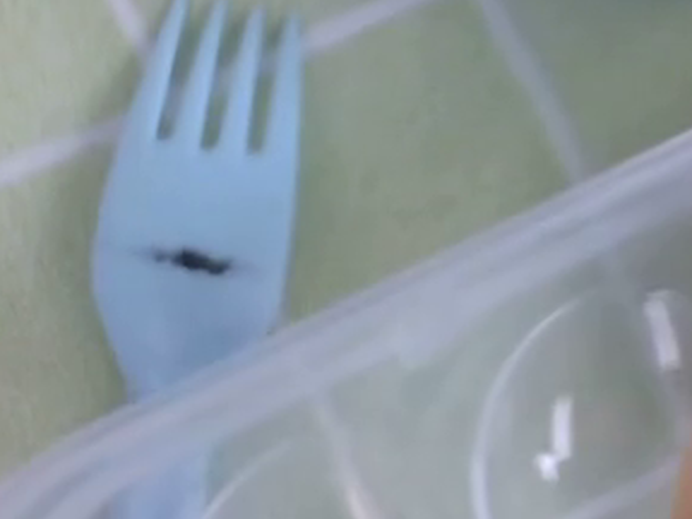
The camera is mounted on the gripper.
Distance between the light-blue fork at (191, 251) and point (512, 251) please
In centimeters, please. 4.4
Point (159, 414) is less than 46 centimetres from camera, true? yes
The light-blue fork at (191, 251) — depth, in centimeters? 19.8
